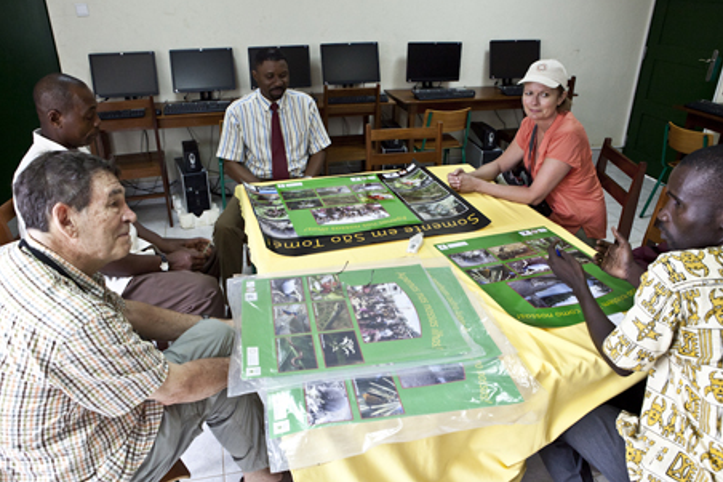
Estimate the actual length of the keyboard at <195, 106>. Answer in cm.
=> Approximately 44cm.
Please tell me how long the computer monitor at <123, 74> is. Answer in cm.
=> Approximately 45cm.
